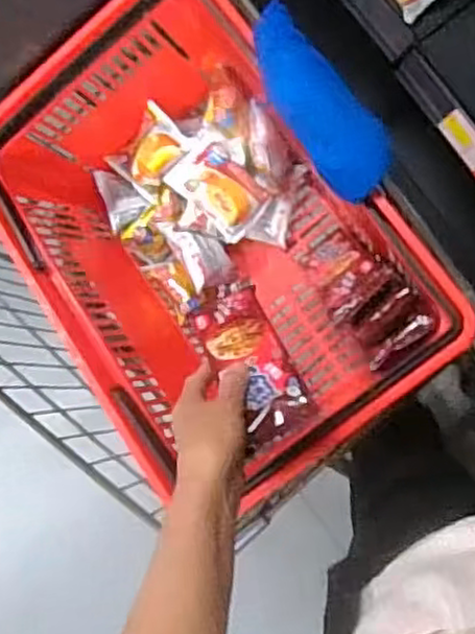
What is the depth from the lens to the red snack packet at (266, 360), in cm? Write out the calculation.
Opposite edges: (214, 286), (285, 434)
Physical size across the line of sight ~ 14.4 cm
Size in the image = sqrt((285 - 214)**2 + (434 - 286)**2) = 164 px
Focal length ~ 730 px
Depth = focal length * physical size / size in the image = 730 * 14.4 / 164 = 64.1 cm
